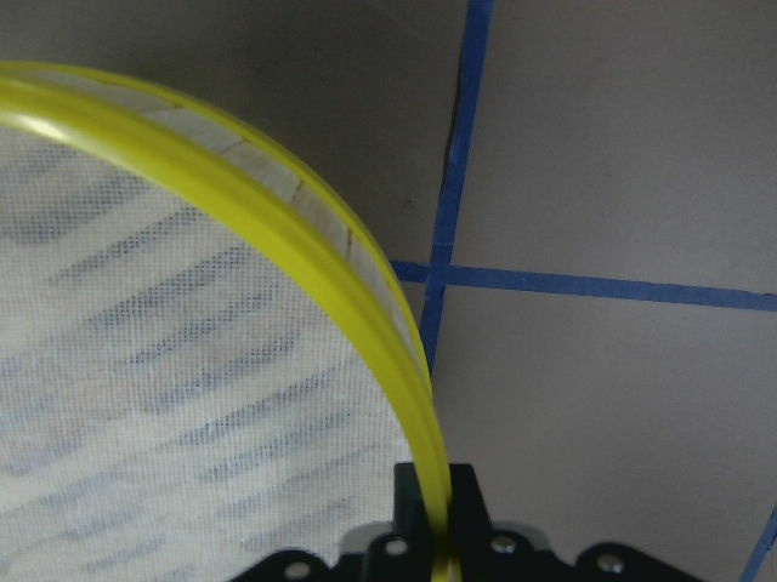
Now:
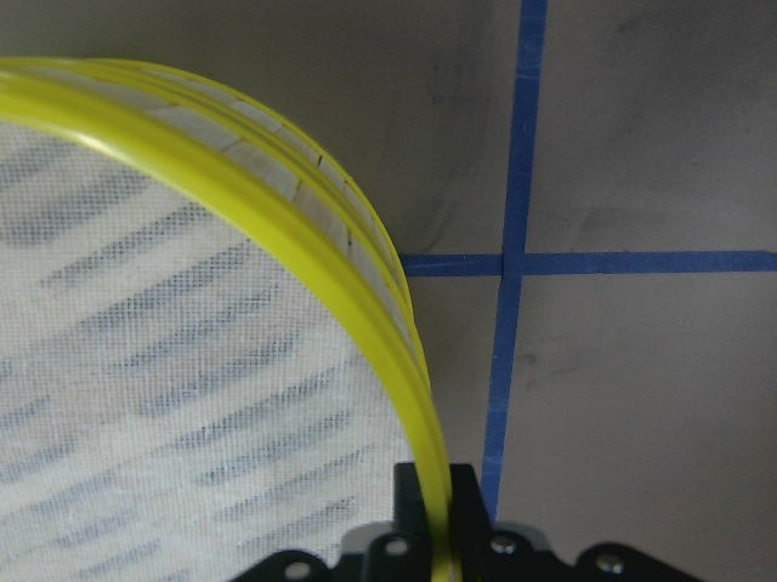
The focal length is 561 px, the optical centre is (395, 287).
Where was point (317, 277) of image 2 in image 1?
moved
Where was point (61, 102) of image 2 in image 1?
moved
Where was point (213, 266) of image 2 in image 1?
moved
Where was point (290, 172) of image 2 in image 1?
moved
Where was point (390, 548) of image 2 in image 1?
on the gripper
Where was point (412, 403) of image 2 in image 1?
moved
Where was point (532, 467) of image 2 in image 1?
out of view
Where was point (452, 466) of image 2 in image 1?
on the gripper
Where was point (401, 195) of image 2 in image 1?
out of view
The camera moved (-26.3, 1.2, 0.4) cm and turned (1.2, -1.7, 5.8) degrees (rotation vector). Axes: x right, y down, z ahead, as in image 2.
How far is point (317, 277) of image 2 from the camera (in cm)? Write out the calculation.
In image 1: it moved, so can't triangulate
Estimated depth ≈ 10.8 cm
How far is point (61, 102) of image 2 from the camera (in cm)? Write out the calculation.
In image 1: it moved, so can't triangulate
Estimated depth ≈ 9.8 cm
